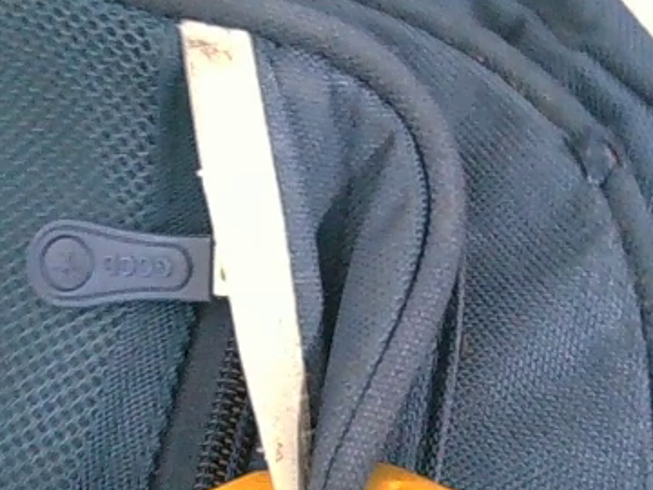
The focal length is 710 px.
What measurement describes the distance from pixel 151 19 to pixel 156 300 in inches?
1.60

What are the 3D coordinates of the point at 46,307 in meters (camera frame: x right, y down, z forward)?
(-0.039, 0.009, 0.098)

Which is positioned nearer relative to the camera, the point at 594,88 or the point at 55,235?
the point at 55,235

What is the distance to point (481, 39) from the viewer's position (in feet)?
0.378

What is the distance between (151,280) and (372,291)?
3.2cm

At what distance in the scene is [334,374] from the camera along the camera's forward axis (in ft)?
0.282

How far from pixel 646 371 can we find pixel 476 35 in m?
0.059

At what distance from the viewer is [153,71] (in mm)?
101

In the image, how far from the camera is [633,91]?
0.122 m

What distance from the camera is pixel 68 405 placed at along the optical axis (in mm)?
96

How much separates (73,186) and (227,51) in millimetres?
29

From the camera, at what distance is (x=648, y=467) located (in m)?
0.102

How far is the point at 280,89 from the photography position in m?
0.099

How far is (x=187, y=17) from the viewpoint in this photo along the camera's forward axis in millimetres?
102

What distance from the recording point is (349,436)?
0.081 m

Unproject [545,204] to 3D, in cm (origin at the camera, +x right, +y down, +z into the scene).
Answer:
(3.4, -0.6, 11.0)

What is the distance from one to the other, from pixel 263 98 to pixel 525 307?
0.162 feet

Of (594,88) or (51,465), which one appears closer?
(51,465)

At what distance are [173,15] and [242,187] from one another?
0.029 m

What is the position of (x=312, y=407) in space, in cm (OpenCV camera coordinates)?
(-0.2, 2.0, 8.9)
